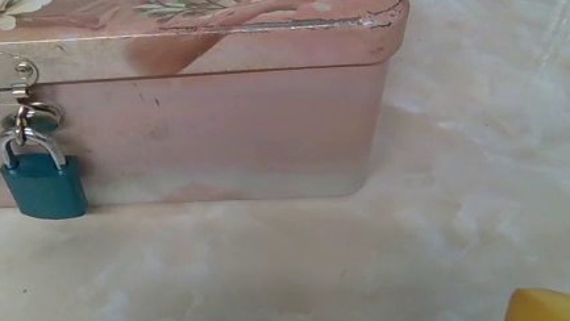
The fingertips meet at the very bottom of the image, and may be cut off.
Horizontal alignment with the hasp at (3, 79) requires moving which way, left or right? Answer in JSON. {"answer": "left"}
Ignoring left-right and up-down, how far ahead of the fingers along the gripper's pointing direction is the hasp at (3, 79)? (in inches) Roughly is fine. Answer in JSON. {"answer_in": 3}
